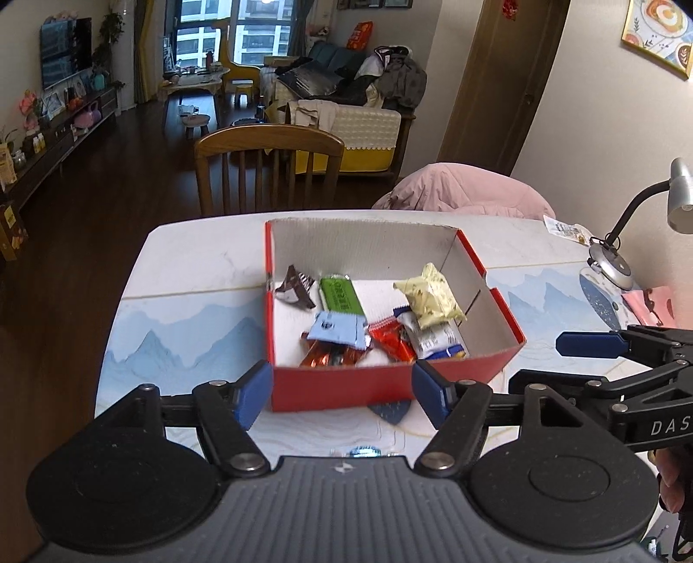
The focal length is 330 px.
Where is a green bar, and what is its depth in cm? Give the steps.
Location: (340, 297)
Endpoints: (322, 301), (356, 294)
Size in pixels = √((356 − 322)² + (301 − 294)²) = 35 px
Real size ≈ 4.9 cm
Distance = focal length × real size / size in pixels = 330 × 4.9 / 35 = 46.2 cm
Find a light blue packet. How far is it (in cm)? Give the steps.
Location: (338, 329)
Endpoints: (313, 323), (367, 334)
Size in pixels = √((367 − 313)² + (334 − 323)²) = 55 px
Real size ≈ 5.8 cm
Distance = focal length × real size / size in pixels = 330 × 5.8 / 55 = 34.8 cm
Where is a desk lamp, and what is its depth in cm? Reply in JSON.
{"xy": [615, 260], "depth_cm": 69.1}
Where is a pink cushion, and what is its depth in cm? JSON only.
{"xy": [459, 191], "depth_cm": 86.9}
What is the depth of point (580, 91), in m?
0.80
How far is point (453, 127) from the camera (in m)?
2.12
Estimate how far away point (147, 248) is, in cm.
48.5
